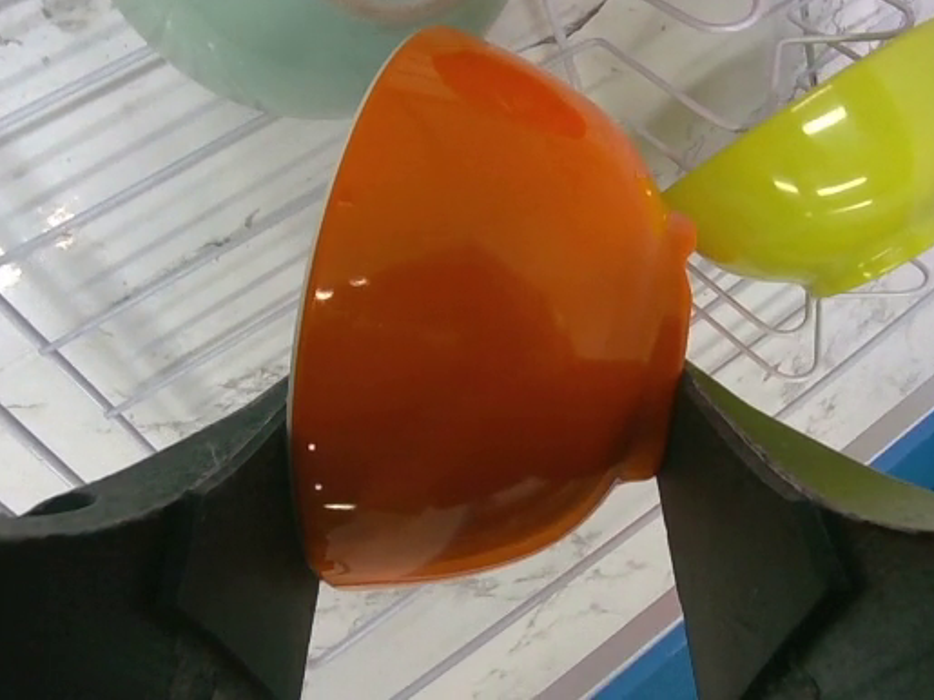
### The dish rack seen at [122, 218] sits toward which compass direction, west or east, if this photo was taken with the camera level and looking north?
west

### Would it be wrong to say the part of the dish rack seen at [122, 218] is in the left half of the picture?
no

